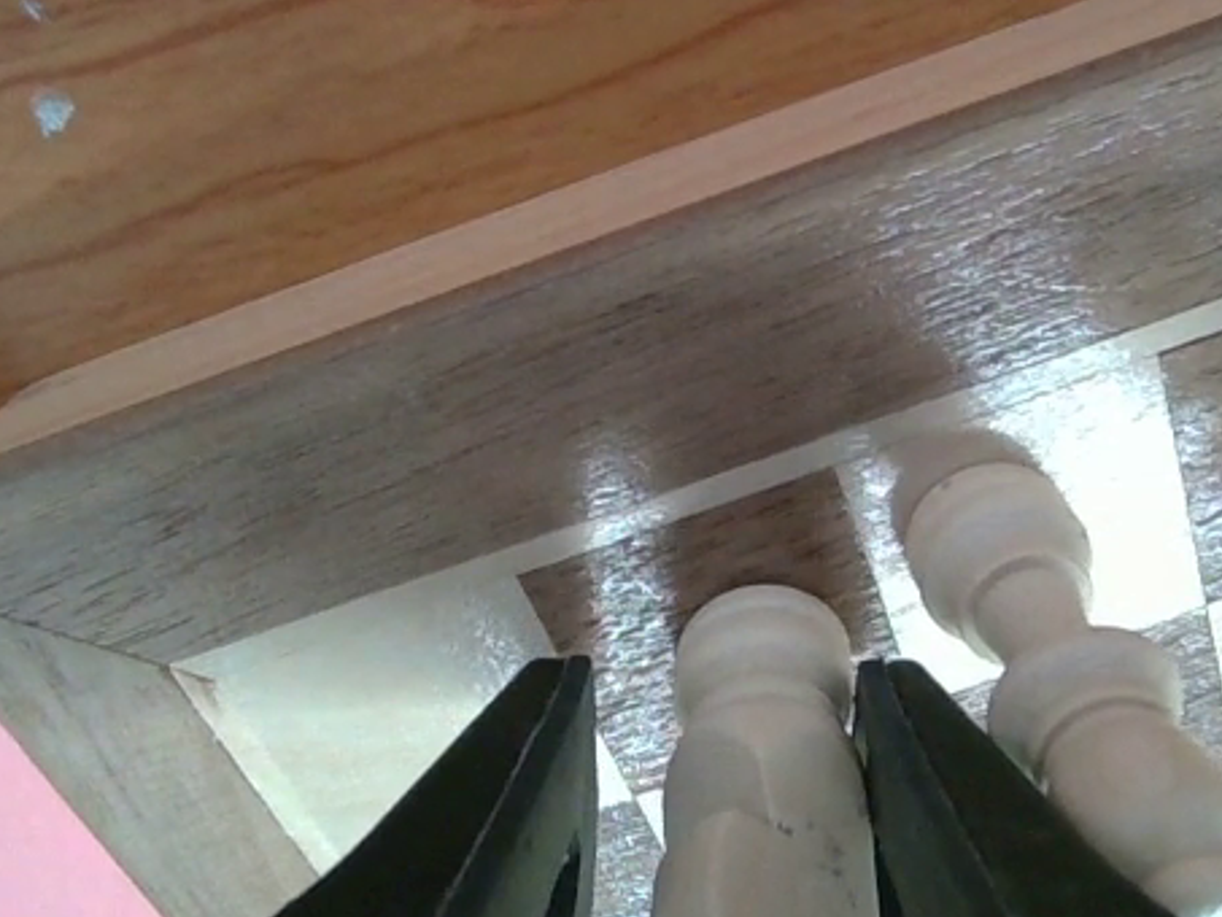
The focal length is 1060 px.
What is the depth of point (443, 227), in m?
0.108
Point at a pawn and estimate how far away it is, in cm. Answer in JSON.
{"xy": [764, 891], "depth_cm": 7.1}
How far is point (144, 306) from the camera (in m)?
0.108
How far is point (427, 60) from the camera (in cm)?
10.1
